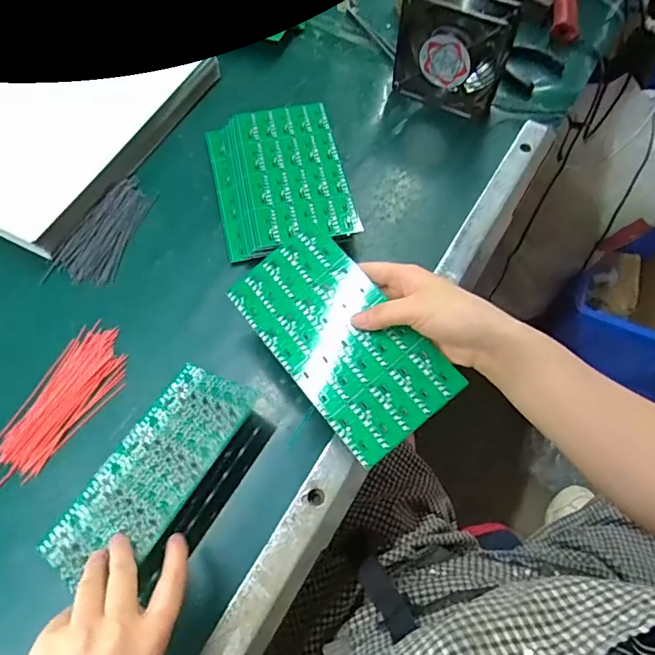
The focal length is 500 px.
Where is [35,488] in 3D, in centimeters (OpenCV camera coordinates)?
(-24.3, 13.4, 41.0)

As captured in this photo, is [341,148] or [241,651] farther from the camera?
[341,148]

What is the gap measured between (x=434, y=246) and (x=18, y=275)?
1.397ft

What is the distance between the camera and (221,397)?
0.419 m

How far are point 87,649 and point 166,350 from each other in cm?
25.2

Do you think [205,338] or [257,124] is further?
[257,124]

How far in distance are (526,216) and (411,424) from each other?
645 millimetres

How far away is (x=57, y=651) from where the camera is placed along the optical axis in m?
0.275

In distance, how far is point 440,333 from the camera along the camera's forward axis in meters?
0.369

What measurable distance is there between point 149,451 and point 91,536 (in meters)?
0.075

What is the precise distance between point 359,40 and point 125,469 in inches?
23.35

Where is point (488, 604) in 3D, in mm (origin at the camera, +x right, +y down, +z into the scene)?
(89, 154, 282)

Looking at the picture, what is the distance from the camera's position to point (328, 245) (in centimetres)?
42.9

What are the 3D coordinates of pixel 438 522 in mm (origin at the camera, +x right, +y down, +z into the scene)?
(125, 220, 568)

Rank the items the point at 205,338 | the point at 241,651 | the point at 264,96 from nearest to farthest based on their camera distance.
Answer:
the point at 241,651 → the point at 205,338 → the point at 264,96

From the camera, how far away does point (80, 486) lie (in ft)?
1.349

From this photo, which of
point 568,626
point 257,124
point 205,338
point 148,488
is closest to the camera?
point 568,626

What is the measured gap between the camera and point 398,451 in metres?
0.594

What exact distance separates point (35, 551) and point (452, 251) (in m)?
0.449

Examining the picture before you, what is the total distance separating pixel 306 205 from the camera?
51.0 cm

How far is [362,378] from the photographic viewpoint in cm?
39.2

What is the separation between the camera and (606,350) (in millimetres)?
1113

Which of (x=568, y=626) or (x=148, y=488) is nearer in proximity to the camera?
(x=568, y=626)
